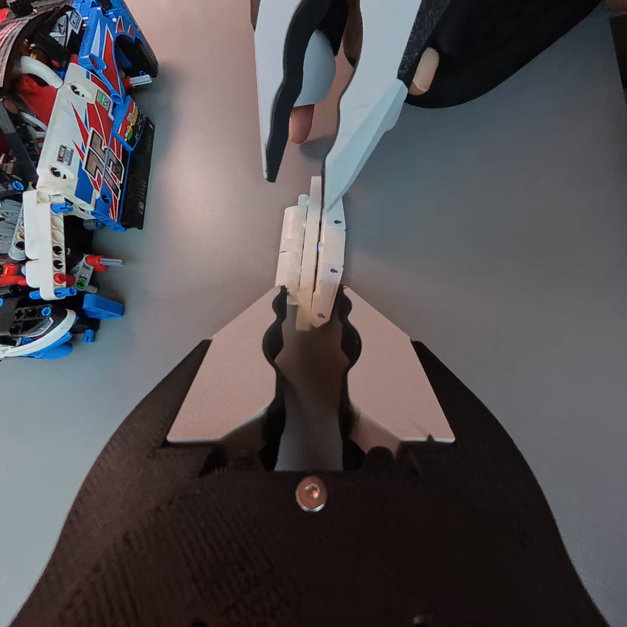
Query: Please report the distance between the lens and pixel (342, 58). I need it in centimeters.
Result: 20.6
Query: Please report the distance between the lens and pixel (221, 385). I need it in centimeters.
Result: 7.7
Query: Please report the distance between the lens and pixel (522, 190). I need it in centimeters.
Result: 15.8
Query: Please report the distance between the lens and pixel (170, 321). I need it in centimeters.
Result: 16.6
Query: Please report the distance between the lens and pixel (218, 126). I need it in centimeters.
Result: 20.5
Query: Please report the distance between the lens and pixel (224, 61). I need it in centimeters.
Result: 22.3
